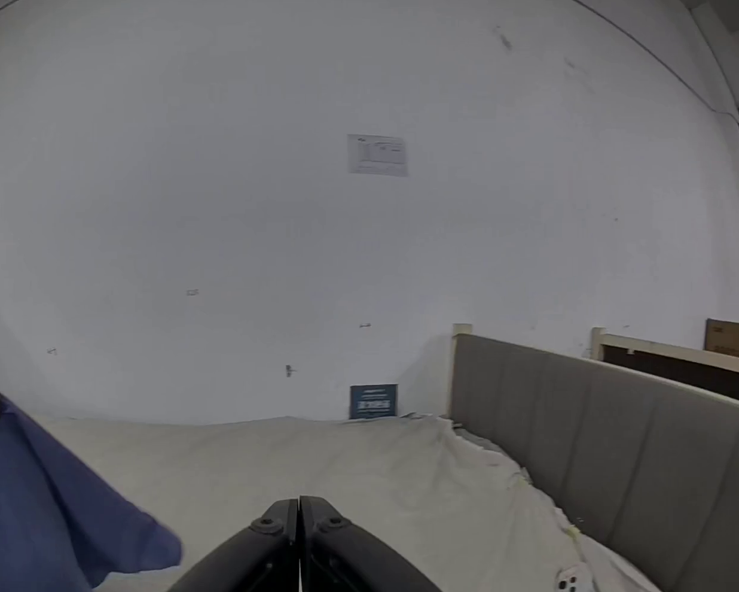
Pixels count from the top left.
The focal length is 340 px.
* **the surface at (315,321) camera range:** 116.1 cm
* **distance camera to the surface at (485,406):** 91.3 cm
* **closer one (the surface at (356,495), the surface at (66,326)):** the surface at (356,495)
